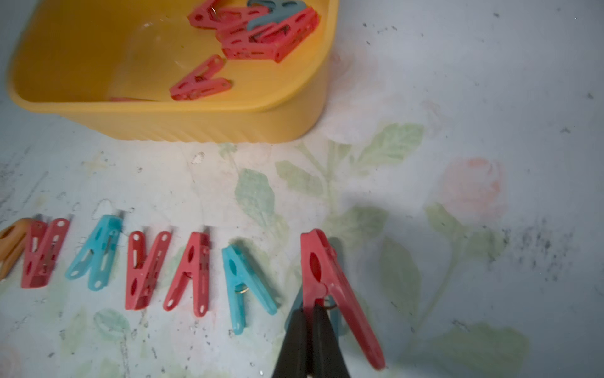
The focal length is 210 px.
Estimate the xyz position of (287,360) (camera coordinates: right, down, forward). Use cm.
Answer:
(-0.5, 4.7, 6.6)

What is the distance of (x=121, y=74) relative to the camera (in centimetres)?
22.7

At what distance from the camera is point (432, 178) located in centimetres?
15.7

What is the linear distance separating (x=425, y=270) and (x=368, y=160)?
0.083 meters

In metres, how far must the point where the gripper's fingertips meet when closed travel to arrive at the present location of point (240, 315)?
0.077

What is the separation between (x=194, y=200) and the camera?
0.185m

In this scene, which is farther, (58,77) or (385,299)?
(58,77)

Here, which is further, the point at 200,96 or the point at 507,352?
the point at 200,96

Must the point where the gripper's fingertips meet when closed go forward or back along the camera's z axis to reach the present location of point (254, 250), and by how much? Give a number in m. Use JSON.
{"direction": "forward", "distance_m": 0.070}

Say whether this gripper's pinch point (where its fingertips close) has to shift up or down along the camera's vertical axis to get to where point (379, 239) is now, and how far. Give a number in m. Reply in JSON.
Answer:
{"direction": "up", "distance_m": 0.022}

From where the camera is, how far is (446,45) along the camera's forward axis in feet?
0.597

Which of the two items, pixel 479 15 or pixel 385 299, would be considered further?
pixel 479 15

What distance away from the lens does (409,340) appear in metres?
0.134

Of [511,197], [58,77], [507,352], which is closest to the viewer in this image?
[507,352]

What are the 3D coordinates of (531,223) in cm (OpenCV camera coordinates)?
(15.0, 1.7, 14.0)

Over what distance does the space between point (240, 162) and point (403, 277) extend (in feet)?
0.499

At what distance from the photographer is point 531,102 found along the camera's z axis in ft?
0.522

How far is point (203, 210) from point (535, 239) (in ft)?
0.791

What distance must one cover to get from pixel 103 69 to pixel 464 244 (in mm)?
354

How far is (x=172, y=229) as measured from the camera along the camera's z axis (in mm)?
181

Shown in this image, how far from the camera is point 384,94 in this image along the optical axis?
7.09 inches

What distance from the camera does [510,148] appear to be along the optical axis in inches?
6.04

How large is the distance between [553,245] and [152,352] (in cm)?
28.7

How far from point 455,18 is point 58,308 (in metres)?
0.417

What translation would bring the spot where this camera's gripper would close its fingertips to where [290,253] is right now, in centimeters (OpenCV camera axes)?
(-1.1, -1.0, 6.5)

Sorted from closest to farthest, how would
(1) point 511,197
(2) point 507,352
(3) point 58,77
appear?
(2) point 507,352 → (1) point 511,197 → (3) point 58,77

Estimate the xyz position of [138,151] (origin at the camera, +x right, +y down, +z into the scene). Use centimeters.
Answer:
(-16.3, -4.0, 20.8)
